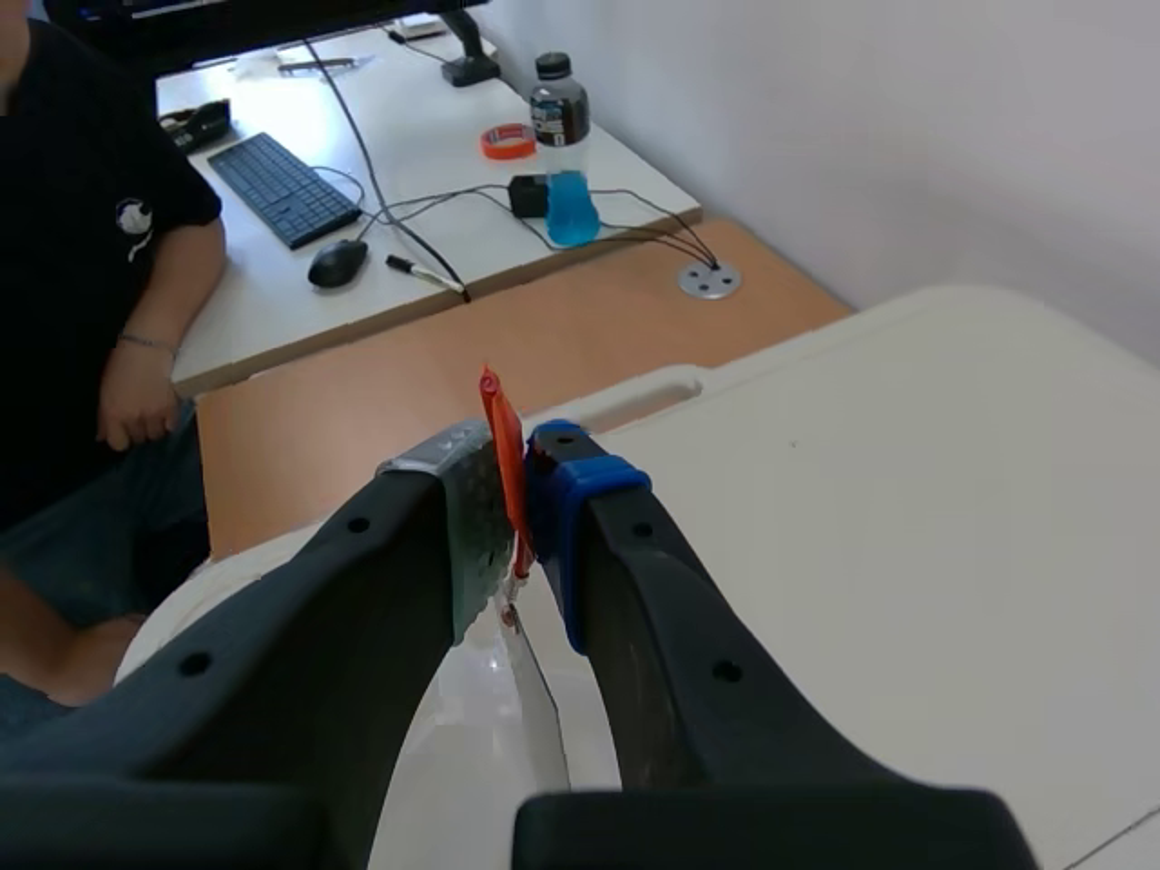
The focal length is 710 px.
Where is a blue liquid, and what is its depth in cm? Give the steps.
Position in the image: (573, 222)
Edges: (573, 173), (573, 245)
Size in the image = 245 - 173 = 72 px
Physical size ≈ 9.0 cm
Distance from the camera = focal length * physical size / size in the image = 710 * 9.0 / 72 = 88.8 cm
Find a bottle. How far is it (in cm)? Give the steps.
Position in the image: (562, 116)
Edges: (553, 53), (577, 245)
Size in the image = sqrt((577 - 553)^2 + (245 - 53)^2) = 193 px
Physical size ≈ 22.8 cm
Distance from the camera = focal length * physical size / size in the image = 710 * 22.8 / 193 = 83.9 cm
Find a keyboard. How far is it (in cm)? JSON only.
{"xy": [299, 207], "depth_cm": 103.8}
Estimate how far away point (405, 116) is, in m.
1.279
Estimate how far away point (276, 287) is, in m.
0.920
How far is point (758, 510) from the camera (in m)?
0.346
